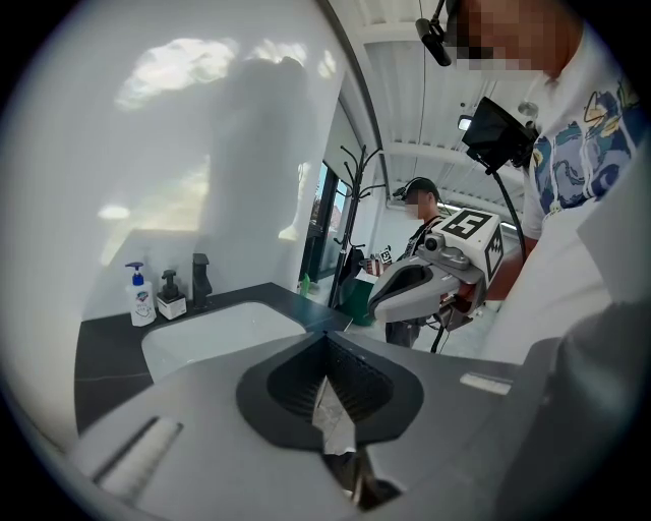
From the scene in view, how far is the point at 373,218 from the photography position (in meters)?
3.028

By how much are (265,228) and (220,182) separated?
0.290m

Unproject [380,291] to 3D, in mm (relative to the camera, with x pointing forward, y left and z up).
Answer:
(180, -67, -39)

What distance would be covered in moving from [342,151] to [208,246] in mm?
1620

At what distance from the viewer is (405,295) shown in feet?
0.524

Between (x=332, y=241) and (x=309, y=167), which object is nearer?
(x=309, y=167)

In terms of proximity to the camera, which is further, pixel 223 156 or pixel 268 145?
pixel 268 145

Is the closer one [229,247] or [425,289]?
[425,289]

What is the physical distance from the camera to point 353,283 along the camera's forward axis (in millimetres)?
1730

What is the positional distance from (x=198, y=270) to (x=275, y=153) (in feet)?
1.888

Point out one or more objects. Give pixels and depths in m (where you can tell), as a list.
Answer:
- dark coat stand (353,205): 0.952 m
- plain white wall (204,131)

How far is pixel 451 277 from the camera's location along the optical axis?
0.156 m

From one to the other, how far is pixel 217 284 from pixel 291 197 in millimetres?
555

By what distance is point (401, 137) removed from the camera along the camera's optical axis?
178.8 centimetres

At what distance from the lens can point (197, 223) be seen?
0.409 m

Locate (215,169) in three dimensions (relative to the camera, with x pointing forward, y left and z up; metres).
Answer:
(0.402, 0.369, 0.302)

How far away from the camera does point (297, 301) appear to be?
0.665 metres

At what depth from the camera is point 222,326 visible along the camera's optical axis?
0.450m
